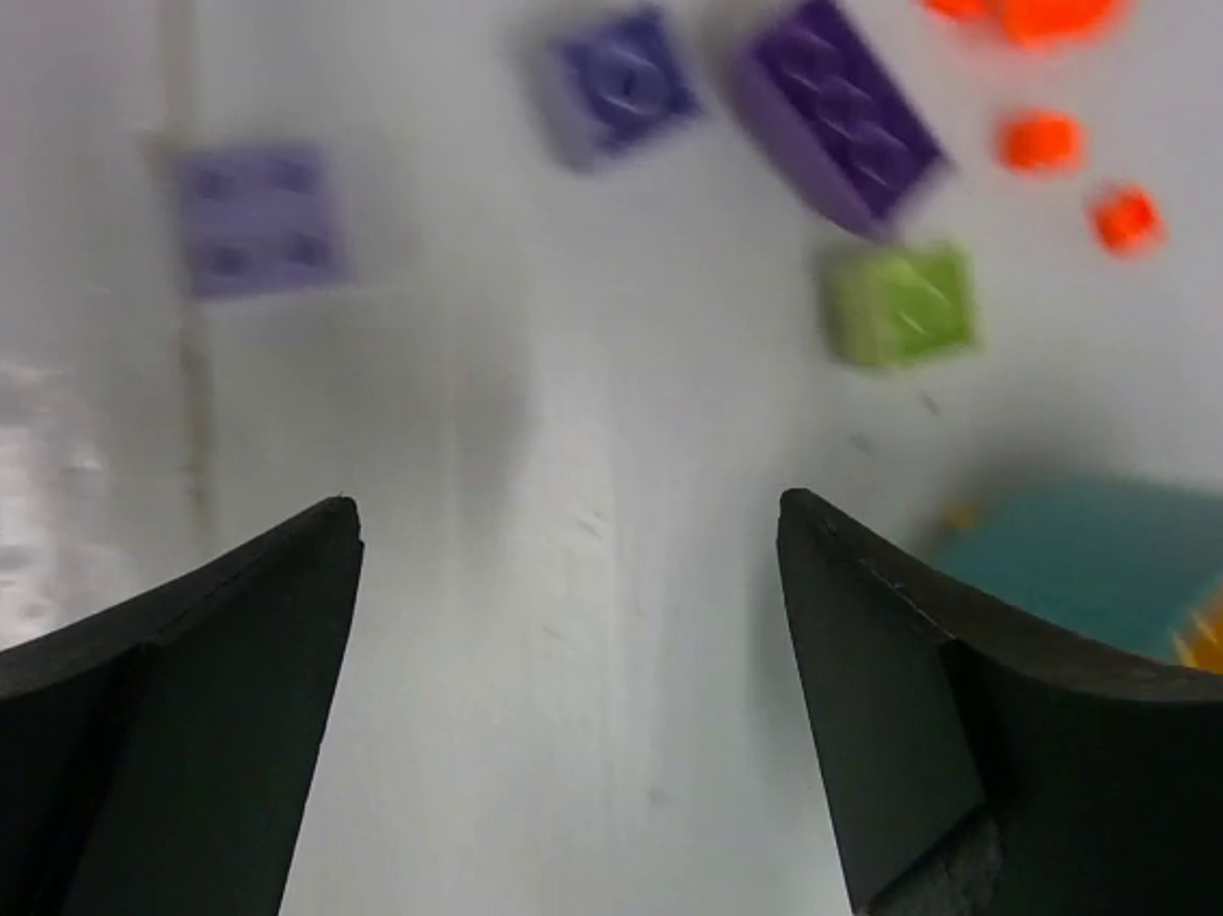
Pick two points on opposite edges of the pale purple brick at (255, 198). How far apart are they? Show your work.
Real span ≈ 3.2 cm
Edge pixels: (247, 142), (270, 292)
Span in pixels = √((270 − 247)² + (292 − 142)²) = 152 px
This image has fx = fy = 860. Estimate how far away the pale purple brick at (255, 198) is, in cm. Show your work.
Distance = focal length × real span / span in pixels = 860 × 3.2 / 152 = 18.1 cm
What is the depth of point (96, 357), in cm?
19.3
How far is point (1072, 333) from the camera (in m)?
0.280
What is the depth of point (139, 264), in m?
0.194
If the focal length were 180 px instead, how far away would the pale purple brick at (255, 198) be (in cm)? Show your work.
Distance = focal length × real span / span in pixels = 180 × 3.2 / 152 = 3.8 cm
